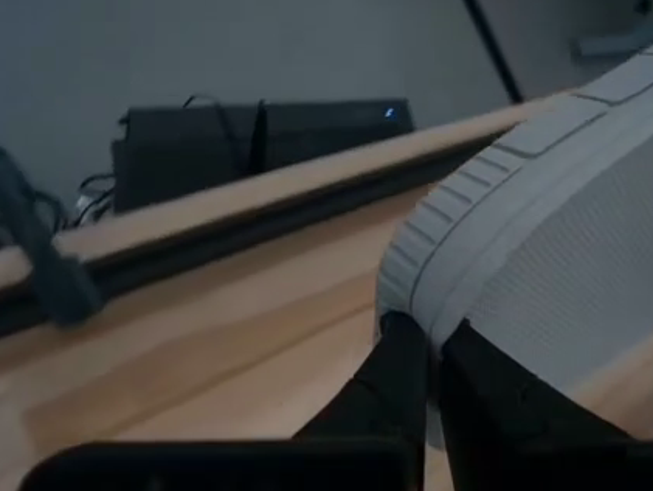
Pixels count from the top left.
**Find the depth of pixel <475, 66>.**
170 cm

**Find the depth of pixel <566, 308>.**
15 cm

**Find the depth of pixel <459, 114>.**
160 cm

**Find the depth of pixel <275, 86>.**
136 cm

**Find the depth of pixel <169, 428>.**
28 cm

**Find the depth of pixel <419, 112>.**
153 cm

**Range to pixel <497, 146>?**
10 cm

